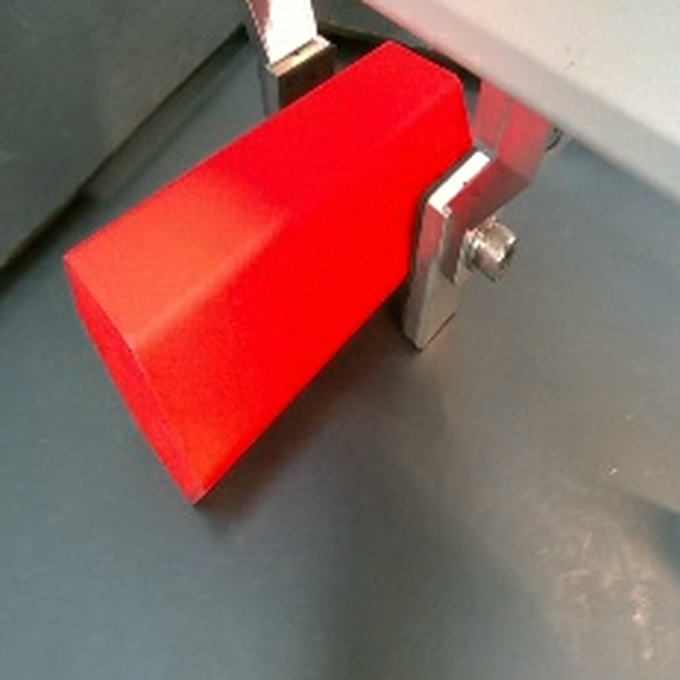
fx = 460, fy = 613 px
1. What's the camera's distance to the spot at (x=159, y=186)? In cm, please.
The camera is 17.2 cm from the spot at (x=159, y=186).
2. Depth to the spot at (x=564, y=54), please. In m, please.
Estimated at 0.061 m.
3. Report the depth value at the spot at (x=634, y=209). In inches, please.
The depth is 6.8 in.
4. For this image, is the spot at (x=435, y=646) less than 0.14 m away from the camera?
Yep.
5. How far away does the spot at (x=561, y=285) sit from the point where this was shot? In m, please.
It's about 0.151 m away.
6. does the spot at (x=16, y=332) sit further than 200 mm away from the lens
Nope.
